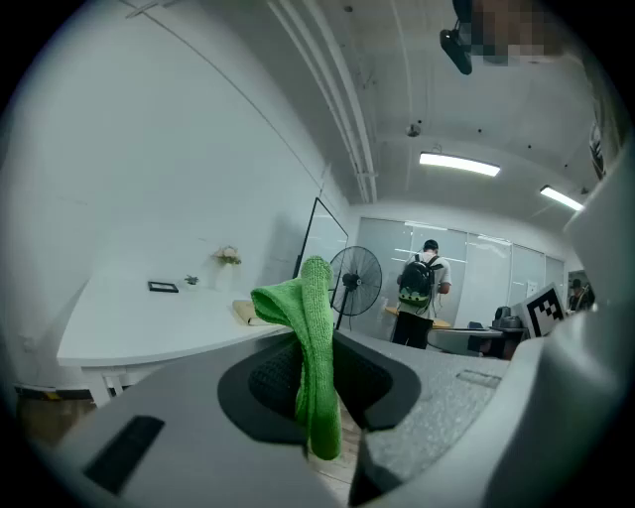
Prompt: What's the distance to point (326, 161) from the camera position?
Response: 213.5 centimeters

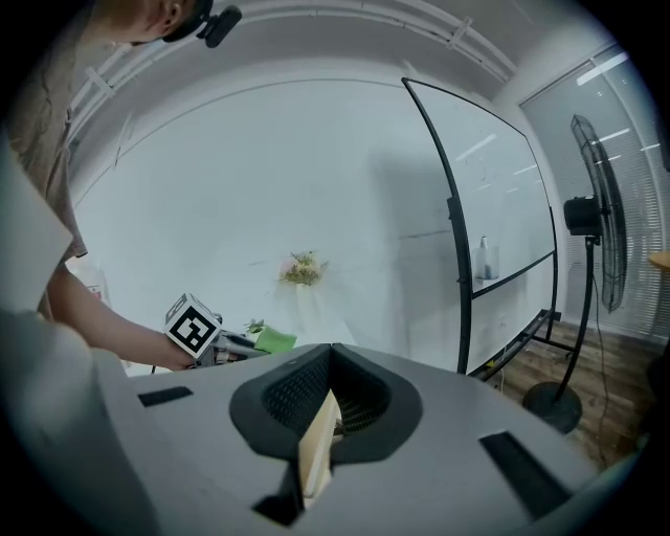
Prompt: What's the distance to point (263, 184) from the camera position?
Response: 63.7 centimeters

